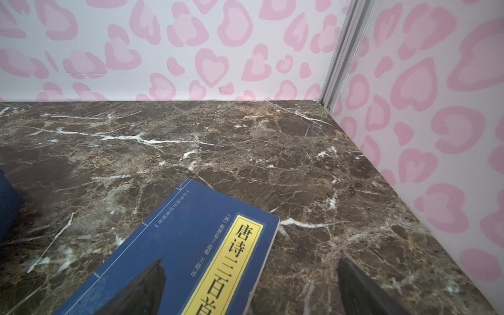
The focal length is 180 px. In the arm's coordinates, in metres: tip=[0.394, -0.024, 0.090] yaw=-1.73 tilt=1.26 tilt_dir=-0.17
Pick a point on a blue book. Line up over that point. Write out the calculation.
Blue book: at (186, 266)
Going straight down, the gripper lands at: (244, 290)
Error right in the image ≈ -0.053 m
Error up in the image ≈ 0.018 m
Image right, in the arm's axes = (cos(yaw), sin(yaw)) = (cos(-1.73), sin(-1.73)) = (-0.159, -0.987)
Image up, in the arm's axes = (-sin(yaw), cos(yaw)) = (0.987, -0.159)
Move = error right × image right + error up × image up = -0.053 × (-0.159, -0.987) + 0.018 × (0.987, -0.159) = (0.026, 0.049) m
Target = tip + move = (0.394, -0.024) + (0.026, 0.049) = (0.420, 0.025) m
Length of the move = √(0.026² + 0.049²) = 0.055 m
Lined up before moving (within 0.02 m)? 0.055 ≥ 0.02, so no
